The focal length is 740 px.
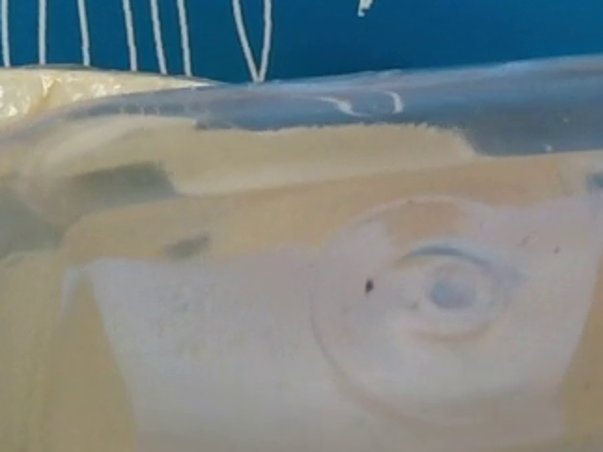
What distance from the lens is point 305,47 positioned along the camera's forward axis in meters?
0.204

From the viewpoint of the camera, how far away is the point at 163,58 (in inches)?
8.44

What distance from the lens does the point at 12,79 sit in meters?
0.166

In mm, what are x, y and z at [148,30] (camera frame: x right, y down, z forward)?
(-41, -53, 210)

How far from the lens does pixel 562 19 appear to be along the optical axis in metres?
0.184

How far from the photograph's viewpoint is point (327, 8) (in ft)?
0.641

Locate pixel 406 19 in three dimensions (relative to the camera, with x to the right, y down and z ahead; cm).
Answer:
(2.8, -5.4, 19.3)

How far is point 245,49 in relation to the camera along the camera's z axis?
208 mm

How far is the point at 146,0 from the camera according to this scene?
204mm

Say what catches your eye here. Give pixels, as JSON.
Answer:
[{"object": "clear bottle", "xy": [441, 350]}]

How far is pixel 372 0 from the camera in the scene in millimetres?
192
